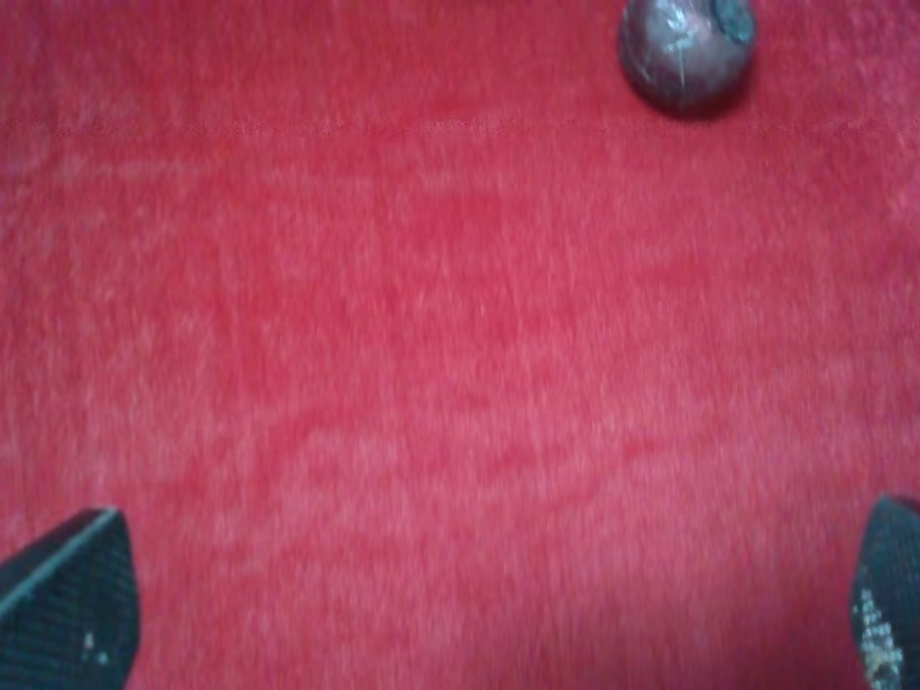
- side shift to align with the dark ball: 3.6 in right
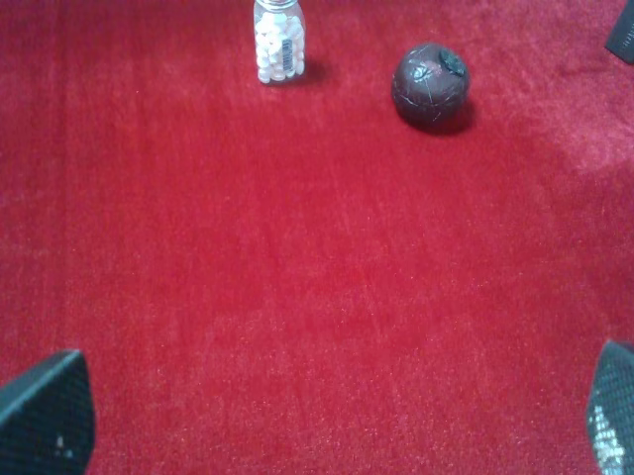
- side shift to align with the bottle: 1.4 in left
